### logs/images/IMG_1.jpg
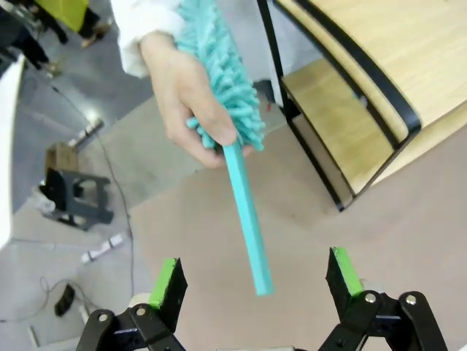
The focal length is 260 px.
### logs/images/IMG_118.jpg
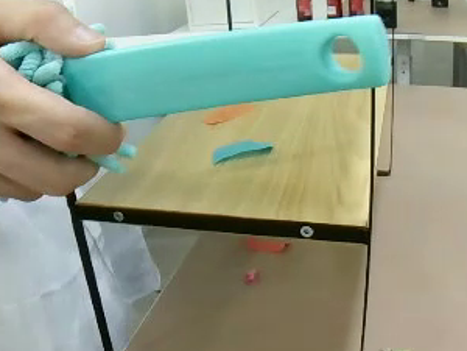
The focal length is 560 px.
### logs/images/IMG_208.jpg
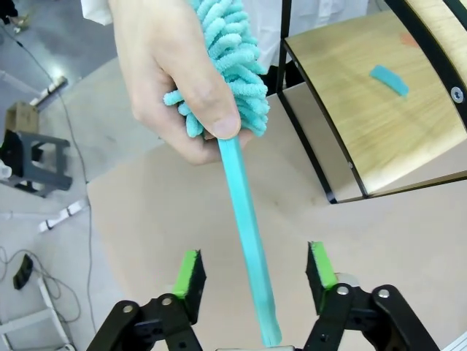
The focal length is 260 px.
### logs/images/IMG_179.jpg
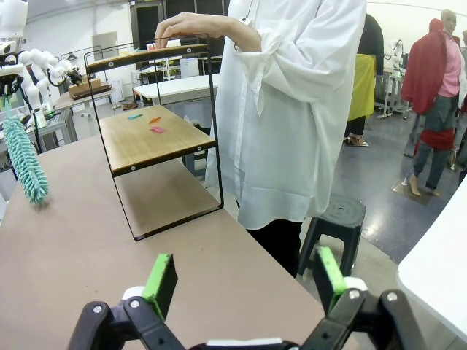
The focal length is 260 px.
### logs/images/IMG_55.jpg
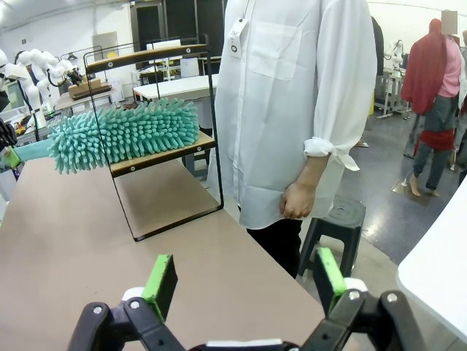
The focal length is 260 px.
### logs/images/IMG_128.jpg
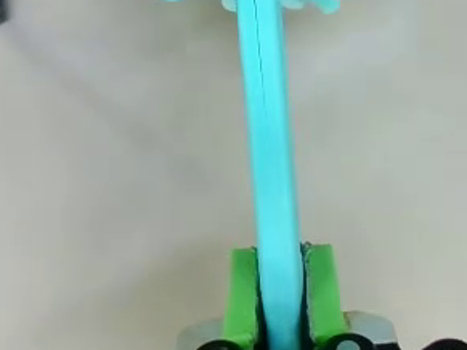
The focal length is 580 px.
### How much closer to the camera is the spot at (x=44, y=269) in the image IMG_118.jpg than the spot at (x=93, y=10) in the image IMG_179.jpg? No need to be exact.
386 cm

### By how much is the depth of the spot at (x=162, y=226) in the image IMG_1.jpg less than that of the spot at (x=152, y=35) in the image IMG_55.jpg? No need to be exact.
503 cm

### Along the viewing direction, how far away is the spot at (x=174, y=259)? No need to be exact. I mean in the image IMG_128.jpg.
25 cm

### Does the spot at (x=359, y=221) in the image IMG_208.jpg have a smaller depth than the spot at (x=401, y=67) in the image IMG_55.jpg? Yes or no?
yes

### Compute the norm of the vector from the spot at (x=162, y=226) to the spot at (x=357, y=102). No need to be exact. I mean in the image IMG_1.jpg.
44 cm

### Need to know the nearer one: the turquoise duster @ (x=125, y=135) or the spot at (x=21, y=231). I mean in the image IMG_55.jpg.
the turquoise duster @ (x=125, y=135)

